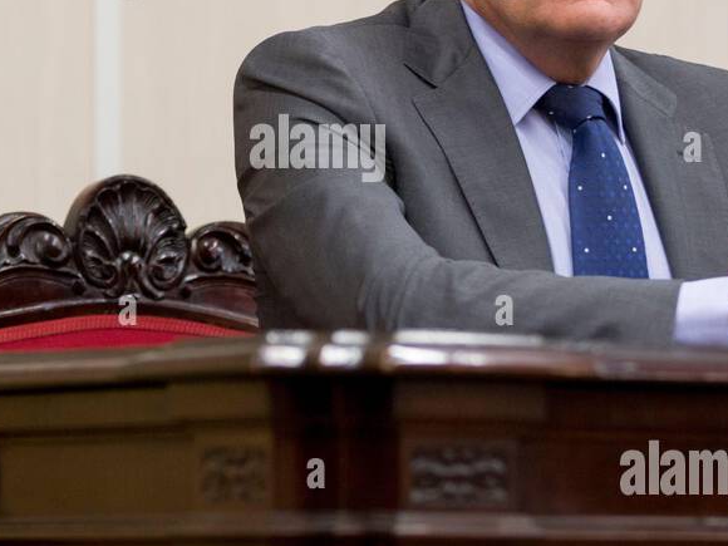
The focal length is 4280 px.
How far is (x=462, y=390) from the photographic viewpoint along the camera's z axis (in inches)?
105

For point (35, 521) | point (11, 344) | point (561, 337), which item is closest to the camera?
point (35, 521)

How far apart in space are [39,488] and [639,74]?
2.22m

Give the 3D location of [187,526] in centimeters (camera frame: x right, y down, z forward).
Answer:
(-11, 16, 274)

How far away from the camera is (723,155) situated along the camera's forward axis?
5175 mm

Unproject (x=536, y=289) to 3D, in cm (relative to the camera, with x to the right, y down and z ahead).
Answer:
(16, 1, 393)

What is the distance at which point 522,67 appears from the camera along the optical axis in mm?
4952

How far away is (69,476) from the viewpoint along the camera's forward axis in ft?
10.1

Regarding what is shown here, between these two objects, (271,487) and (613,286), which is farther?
(613,286)

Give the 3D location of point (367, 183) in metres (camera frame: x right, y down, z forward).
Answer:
(0.00, -0.09, 4.42)

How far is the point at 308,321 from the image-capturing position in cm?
438

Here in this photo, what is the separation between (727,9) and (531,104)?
2.99 m

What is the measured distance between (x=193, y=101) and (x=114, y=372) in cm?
425

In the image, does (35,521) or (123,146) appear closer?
(35,521)

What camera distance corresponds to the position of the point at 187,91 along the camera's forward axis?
710cm

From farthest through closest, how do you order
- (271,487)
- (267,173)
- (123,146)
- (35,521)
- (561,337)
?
(123,146)
(267,173)
(561,337)
(35,521)
(271,487)

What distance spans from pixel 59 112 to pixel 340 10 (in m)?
0.56

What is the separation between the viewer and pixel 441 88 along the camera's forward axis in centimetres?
480

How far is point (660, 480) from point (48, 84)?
4210 mm

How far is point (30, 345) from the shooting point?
5.73 metres

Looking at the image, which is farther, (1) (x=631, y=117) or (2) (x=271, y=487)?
(1) (x=631, y=117)

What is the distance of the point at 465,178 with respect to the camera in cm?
459

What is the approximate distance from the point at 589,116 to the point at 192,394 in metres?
2.21
